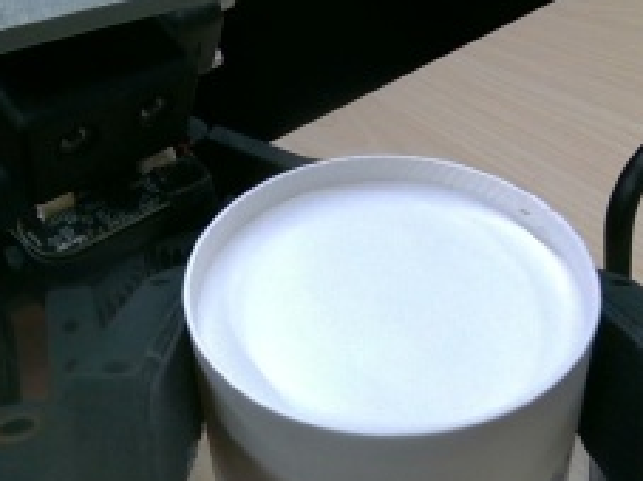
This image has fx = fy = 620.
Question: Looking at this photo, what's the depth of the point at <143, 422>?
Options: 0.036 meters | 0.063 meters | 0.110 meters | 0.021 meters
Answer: 0.063 meters

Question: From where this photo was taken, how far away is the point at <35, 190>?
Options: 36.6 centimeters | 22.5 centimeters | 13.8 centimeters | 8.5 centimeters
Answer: 13.8 centimeters

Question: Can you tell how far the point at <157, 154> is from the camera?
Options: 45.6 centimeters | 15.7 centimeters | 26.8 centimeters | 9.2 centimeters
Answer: 15.7 centimeters

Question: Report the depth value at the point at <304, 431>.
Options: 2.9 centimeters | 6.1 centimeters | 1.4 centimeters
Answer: 6.1 centimeters

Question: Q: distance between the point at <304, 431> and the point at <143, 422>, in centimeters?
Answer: 1.7 centimeters

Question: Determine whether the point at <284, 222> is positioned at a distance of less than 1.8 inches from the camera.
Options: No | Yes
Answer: No

